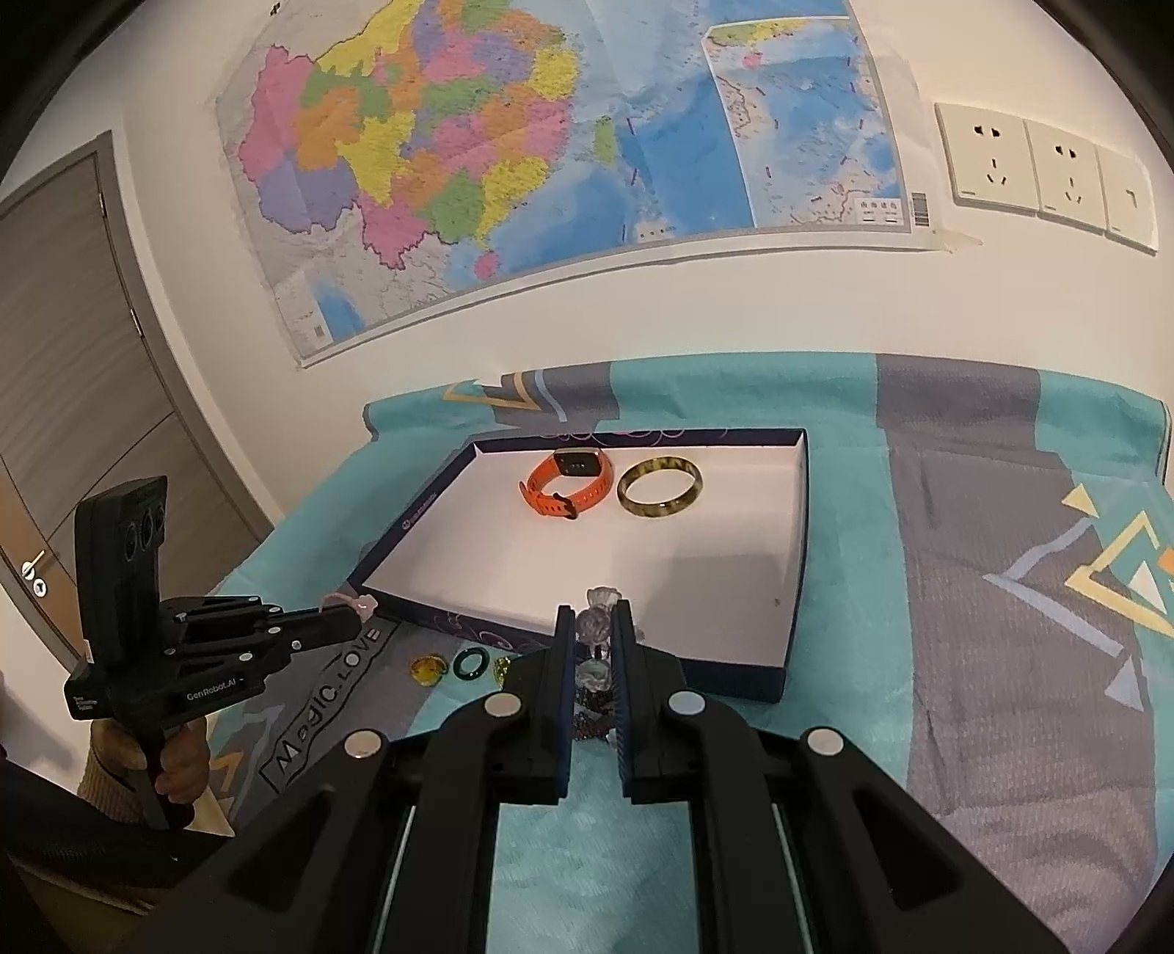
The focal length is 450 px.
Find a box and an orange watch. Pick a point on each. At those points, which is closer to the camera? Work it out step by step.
Box: at (711, 577), depth ~ 25.0 cm
Orange watch: at (564, 461), depth ~ 36.7 cm
Compare the depths: 25.0 < 36.7
Answer: box
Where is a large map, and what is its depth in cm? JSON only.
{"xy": [425, 157], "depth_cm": 35.3}
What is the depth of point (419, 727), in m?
0.223
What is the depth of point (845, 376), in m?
0.329
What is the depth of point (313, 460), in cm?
91.7
